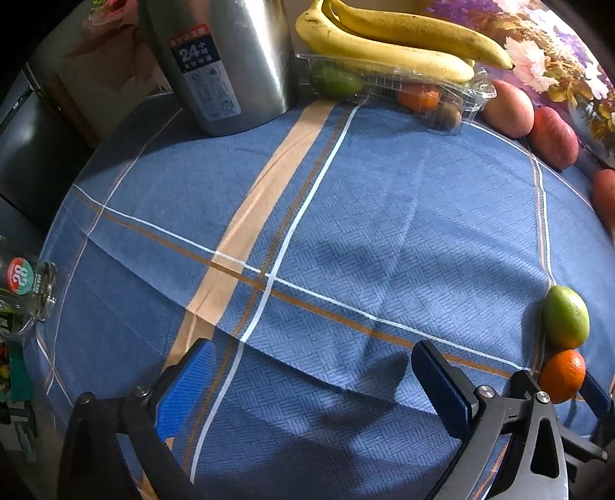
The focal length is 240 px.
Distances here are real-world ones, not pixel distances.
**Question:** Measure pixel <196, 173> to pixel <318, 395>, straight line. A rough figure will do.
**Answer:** 190 mm

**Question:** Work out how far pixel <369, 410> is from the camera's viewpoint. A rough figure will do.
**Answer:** 105 mm

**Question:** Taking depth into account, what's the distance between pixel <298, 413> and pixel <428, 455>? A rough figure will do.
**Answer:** 81 mm

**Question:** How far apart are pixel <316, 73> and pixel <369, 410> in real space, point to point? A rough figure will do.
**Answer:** 264 mm

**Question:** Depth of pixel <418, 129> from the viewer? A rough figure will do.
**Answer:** 165 mm

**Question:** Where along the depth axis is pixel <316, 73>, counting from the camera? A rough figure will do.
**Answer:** 163 mm

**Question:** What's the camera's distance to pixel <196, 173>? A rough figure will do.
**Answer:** 173 mm

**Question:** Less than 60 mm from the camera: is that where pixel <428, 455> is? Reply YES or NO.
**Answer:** NO

